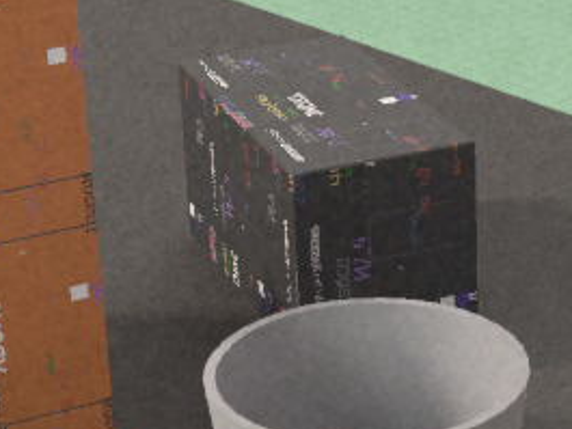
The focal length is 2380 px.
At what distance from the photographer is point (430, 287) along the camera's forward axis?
82.7 centimetres

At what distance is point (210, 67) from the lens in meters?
0.89

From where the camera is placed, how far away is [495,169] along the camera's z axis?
973mm

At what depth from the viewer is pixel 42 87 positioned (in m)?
0.69

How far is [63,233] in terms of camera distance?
0.71 meters
